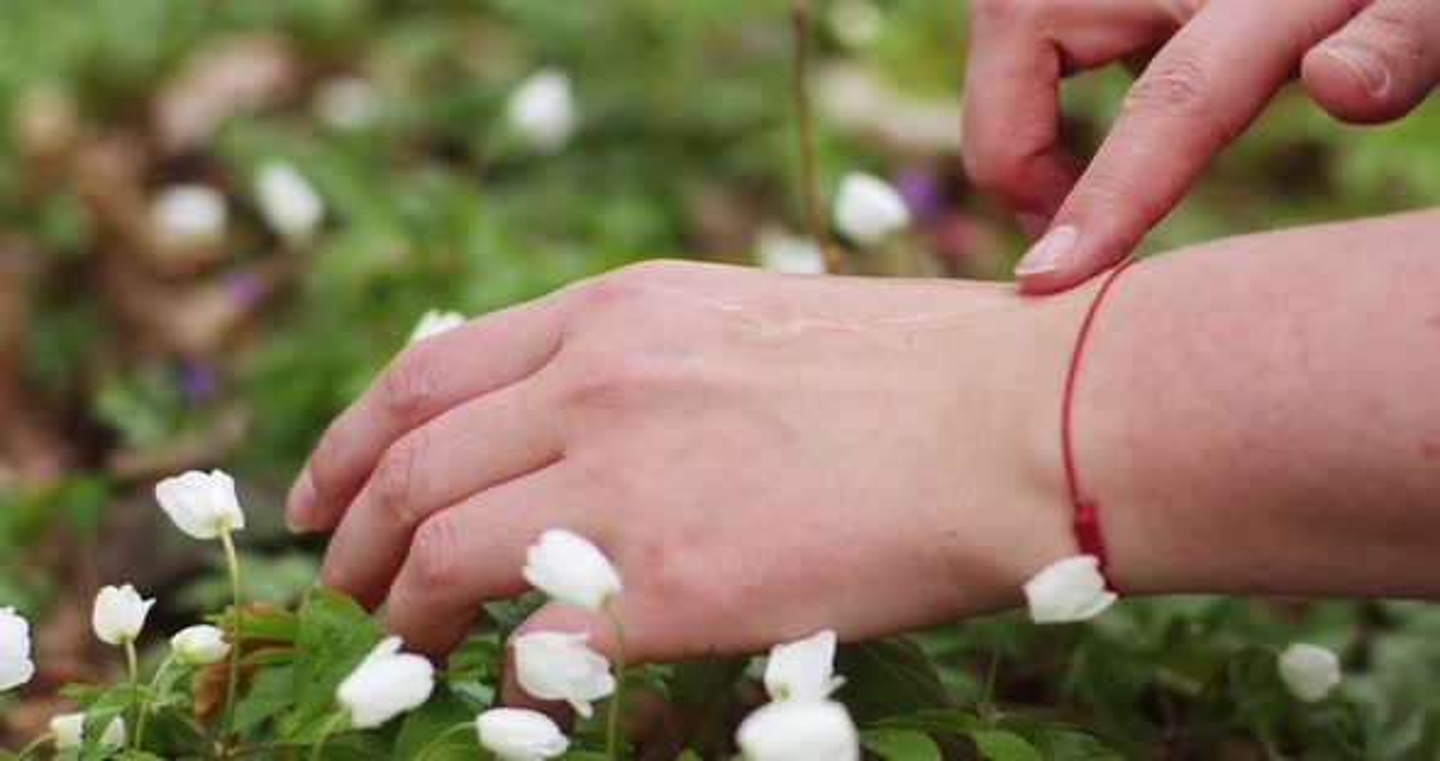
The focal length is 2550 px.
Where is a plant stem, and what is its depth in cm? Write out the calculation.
Position in the image: (233, 640)
Edge pixels: (228, 532), (228, 747)
Size in pixels = 747 - 532 = 215 px
Real size: about 3.8 cm
Depth = focal length * real size / size in pixels = 2550 * 3.8 / 215 = 45.1 cm
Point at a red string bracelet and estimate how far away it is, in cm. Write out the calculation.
Position in the image: (1070, 476)
Edge pixels: (1106, 586), (1116, 267)
Size in pixels = sqrt((1116 - 1106)^2 + (586 - 267)^2) = 319 px
Real size: about 5.3 cm
Depth = focal length * real size / size in pixels = 2550 * 5.3 / 319 = 42.4 cm
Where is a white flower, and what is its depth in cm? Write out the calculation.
Position in the image: (562, 669)
Edge pixels: (516, 647), (613, 691)
Size in pixels = sqrt((613 - 516)^2 + (691 - 647)^2) = 107 px
Real size: about 1.8 cm
Depth = focal length * real size / size in pixels = 2550 * 1.8 / 107 = 42.9 cm
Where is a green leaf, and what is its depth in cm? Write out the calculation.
Position in the image: (328, 654)
Edge pixels: (301, 737), (345, 596)
Size in pixels = sqrt((345 - 301)^2 + (737 - 596)^2) = 148 px
Real size: about 2.6 cm
Depth = focal length * real size / size in pixels = 2550 * 2.6 / 148 = 44.8 cm
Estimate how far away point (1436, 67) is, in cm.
48.2
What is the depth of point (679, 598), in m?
0.431
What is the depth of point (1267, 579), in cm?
42.5
